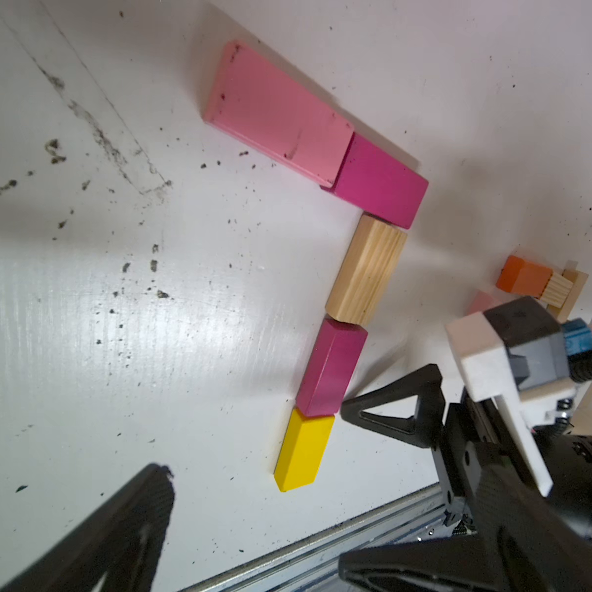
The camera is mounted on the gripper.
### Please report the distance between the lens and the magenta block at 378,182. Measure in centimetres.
Roughly 17.3 cm from the viewpoint.

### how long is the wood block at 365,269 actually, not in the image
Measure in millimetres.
Best guess, 60 mm.

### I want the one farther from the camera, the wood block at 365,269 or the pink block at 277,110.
The wood block is farther.

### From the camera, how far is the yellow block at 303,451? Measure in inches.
About 9.0 in.

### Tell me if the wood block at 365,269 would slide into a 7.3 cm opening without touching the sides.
Yes.

